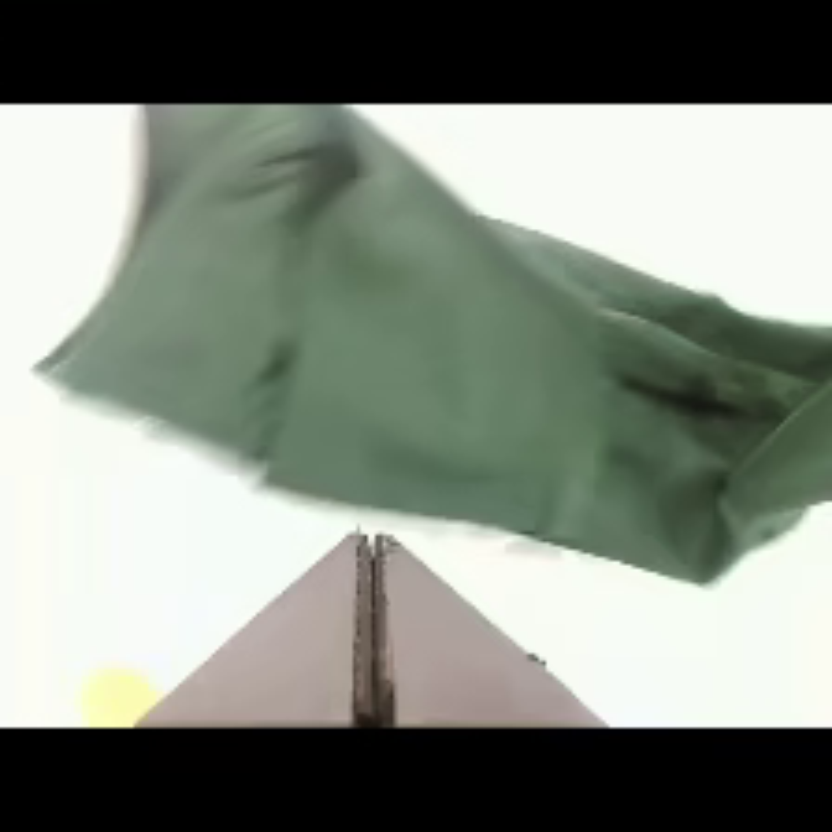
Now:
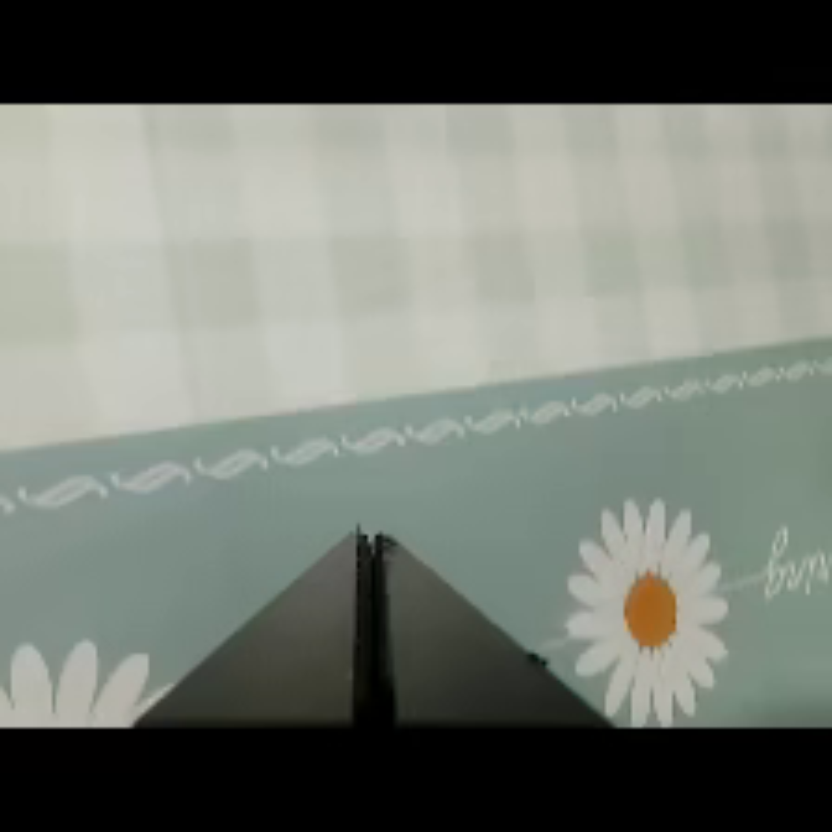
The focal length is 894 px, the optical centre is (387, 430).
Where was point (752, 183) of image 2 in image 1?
out of view
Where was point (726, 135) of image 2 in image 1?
out of view
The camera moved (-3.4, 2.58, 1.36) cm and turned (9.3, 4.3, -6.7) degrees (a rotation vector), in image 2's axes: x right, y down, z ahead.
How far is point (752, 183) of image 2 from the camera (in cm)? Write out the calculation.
In image 1: out of view, so can't triangulate
Estimated depth ≈ 55.4 cm
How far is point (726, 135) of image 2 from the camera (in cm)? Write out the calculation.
In image 1: out of view, so can't triangulate
Estimated depth ≈ 54.5 cm
